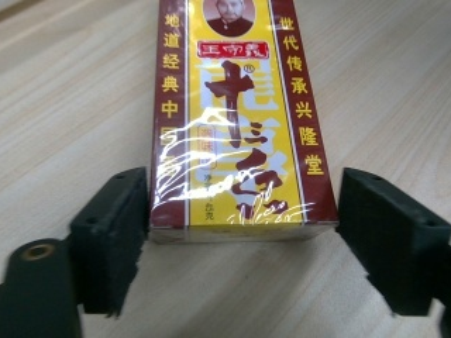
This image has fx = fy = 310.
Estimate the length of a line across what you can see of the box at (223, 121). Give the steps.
Physical span ≈ 5.0 cm
Endpoints: (154, 121), (317, 121)
Apparent span = 317 - 154 = 163 px
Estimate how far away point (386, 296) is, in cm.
7.2
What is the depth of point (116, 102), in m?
0.13
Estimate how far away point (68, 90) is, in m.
0.14
